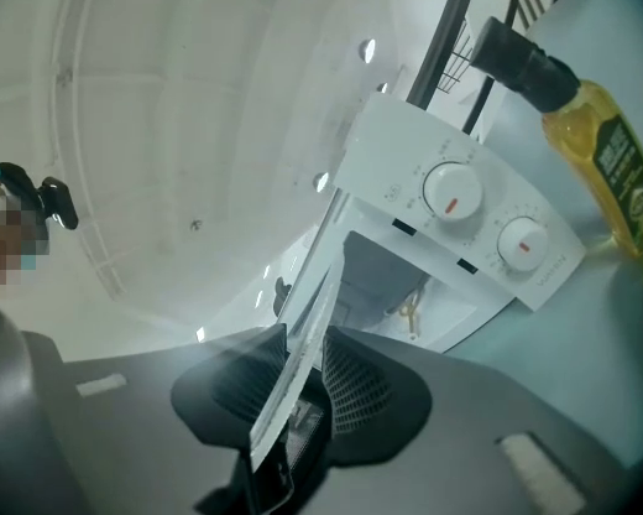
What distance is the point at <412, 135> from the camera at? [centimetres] 10.5 centimetres
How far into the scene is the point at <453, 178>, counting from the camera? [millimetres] 100 millimetres
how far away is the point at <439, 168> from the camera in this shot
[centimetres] 10.7 centimetres
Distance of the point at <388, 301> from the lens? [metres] 0.461 metres
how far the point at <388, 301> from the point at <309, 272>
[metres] 0.301 metres
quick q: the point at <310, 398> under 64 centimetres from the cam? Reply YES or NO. YES
